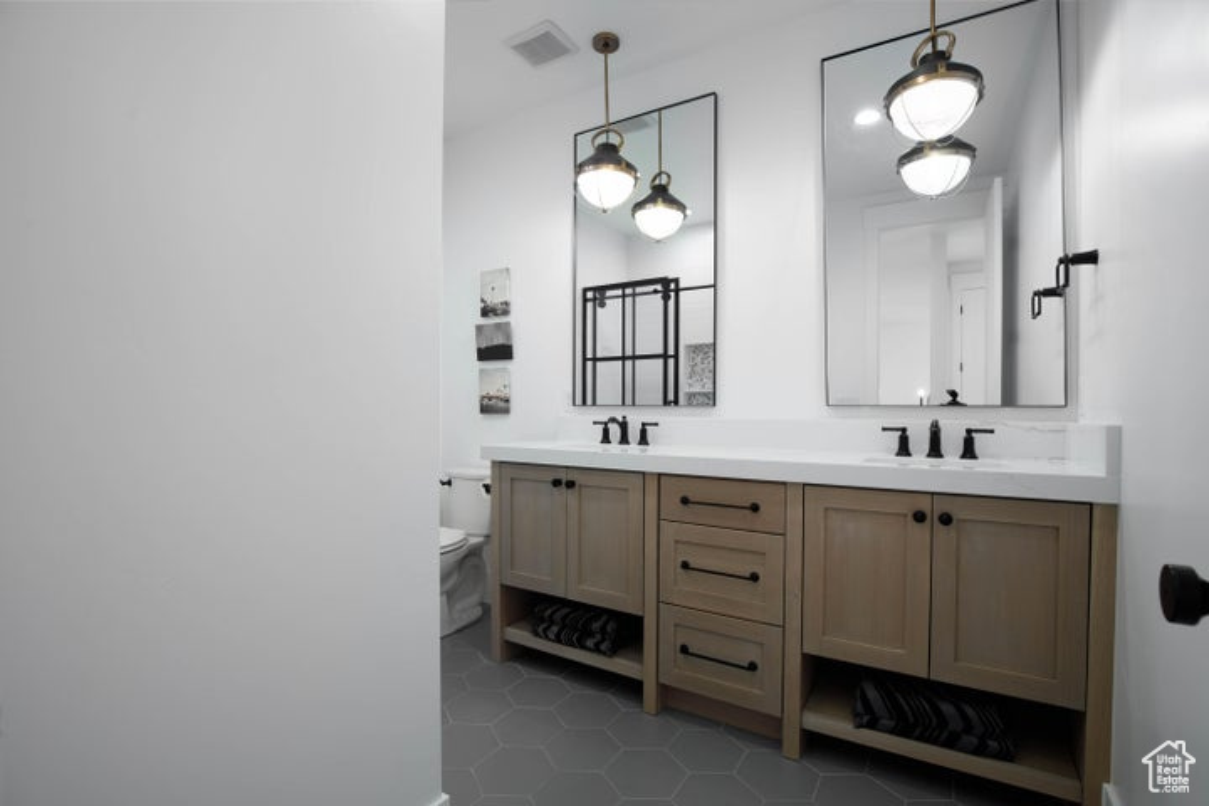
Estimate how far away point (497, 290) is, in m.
3.172
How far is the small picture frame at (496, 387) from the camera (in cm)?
317.0
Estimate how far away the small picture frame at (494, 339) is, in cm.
315.4
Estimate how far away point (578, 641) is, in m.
2.264
